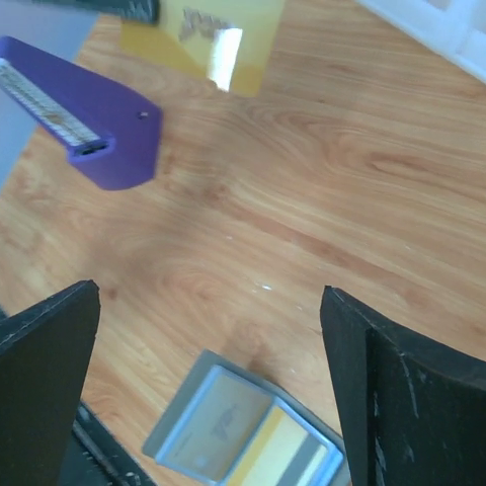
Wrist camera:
The gold credit card at column 210, row 39 lies roughly 148 millimeters from the fingertips.
